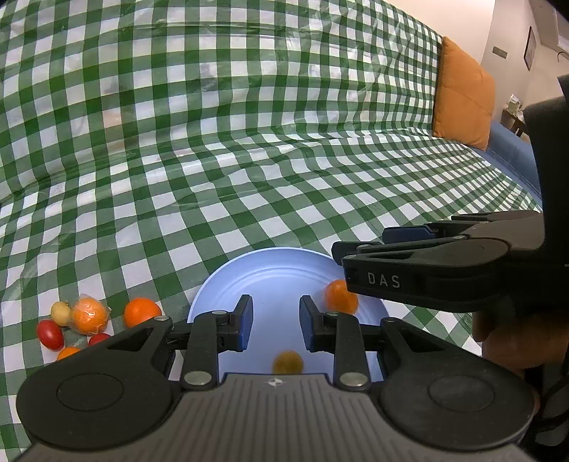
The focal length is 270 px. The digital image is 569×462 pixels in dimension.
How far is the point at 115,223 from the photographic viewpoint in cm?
30.7

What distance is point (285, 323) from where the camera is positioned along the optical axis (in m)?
0.253

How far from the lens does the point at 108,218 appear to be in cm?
31.1

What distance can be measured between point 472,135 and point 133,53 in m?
1.228

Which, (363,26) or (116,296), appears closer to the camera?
(116,296)

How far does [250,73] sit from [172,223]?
13.23 inches

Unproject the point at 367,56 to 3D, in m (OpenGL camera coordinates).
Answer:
(0.240, 0.478, -0.552)

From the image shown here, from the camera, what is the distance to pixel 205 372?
6.2cm

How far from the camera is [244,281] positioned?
27.2 cm

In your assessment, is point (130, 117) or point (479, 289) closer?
point (479, 289)

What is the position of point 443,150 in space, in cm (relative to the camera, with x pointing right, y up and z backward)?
(55.9, 29.1, -73.0)

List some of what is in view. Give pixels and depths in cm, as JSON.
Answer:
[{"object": "pale blue plate", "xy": [228, 284], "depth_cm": 26.1}, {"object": "bare orange", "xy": [141, 311], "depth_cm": 21.6}, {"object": "orange cushion", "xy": [462, 96], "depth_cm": 74.7}, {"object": "orange fruit", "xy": [340, 297], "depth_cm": 25.8}, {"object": "green-and-white checked cloth", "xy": [285, 142], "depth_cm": 51.7}, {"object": "pale yellow fruit", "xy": [61, 313], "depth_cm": 19.5}]

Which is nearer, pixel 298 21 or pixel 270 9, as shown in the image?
pixel 270 9

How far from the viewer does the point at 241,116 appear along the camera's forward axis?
0.496m

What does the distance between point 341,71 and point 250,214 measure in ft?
1.482

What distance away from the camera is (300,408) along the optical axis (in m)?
0.050

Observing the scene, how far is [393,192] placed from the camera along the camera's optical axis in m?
0.463

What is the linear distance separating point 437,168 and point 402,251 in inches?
25.37
